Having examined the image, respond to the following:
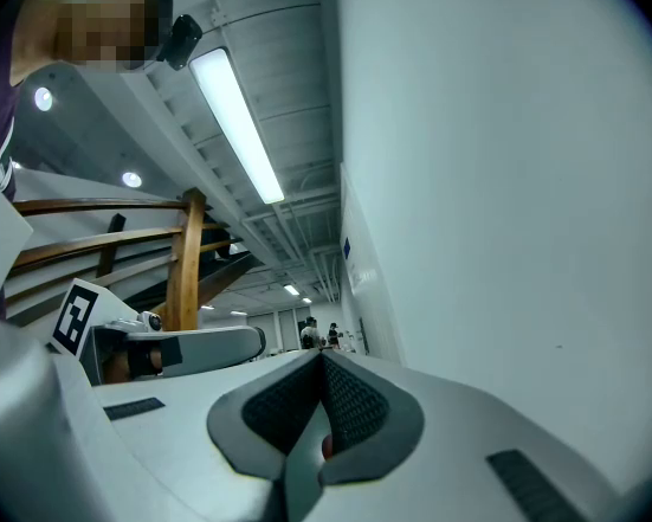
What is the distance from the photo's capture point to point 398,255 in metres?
0.657

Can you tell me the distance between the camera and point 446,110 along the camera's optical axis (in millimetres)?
243

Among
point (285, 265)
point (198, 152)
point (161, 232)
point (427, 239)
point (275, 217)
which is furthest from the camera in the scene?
point (285, 265)

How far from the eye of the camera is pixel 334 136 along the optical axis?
4.337ft

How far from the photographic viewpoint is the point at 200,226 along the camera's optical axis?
129.2 centimetres

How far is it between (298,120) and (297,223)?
114.0 centimetres

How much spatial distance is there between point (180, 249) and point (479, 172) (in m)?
1.581

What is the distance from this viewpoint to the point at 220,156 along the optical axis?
52.72 inches

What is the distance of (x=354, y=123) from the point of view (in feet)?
2.528

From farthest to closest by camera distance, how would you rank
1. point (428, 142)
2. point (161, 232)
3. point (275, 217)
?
1. point (275, 217)
2. point (161, 232)
3. point (428, 142)

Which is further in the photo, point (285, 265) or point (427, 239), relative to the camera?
point (285, 265)

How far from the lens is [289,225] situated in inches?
90.38

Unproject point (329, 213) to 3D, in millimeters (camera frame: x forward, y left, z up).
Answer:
(2273, -47, 618)

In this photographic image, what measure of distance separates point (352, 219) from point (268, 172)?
76.2 centimetres

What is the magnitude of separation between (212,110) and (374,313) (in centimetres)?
162.7

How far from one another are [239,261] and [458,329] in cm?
241.9

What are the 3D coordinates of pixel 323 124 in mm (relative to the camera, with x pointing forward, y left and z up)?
(1304, 16, 1170)

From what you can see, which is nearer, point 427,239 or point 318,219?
point 427,239

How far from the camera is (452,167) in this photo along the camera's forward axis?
0.948 feet

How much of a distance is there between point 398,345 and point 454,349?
18.31 inches

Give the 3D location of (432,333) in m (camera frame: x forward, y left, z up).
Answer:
(0.488, -0.331, -0.226)

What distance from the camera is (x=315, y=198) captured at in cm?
188.4

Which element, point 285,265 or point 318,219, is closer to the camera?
point 318,219
